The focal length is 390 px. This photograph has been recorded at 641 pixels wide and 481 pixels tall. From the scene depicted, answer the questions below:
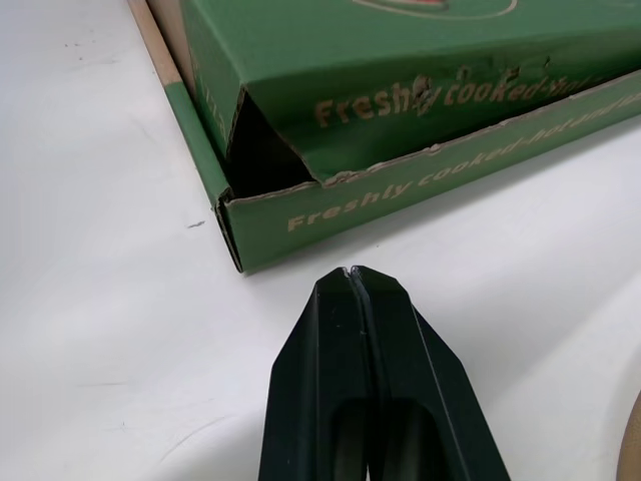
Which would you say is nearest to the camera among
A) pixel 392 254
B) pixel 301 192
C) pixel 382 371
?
pixel 382 371

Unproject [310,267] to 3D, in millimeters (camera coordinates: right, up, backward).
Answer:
(-3, -8, -124)

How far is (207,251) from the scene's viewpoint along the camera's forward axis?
0.403 feet

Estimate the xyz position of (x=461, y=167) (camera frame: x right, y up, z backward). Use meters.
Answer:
(0.046, 0.024, -0.129)

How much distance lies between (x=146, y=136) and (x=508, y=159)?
5.30 inches

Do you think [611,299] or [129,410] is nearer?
[129,410]

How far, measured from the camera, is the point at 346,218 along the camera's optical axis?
0.393 ft

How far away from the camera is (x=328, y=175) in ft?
0.314

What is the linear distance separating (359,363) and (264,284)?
64 mm

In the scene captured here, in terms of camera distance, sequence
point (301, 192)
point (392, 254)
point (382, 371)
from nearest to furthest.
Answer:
point (382, 371) < point (301, 192) < point (392, 254)

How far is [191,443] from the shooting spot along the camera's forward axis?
0.096m

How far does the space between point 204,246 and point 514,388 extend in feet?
0.337

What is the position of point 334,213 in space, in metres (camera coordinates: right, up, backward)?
(0.004, 0.008, -0.110)

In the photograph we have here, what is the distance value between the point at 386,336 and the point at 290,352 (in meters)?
0.017

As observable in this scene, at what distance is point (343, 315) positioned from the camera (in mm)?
69

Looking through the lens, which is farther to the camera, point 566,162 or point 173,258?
point 566,162

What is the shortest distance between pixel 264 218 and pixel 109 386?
6.0 cm

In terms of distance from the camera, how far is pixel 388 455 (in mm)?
62

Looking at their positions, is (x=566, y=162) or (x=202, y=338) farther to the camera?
(x=566, y=162)

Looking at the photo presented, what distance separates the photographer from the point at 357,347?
6.4cm

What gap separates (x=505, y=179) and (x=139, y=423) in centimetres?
15.2

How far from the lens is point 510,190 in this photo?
15.6 cm

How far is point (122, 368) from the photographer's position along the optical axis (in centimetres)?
10.4
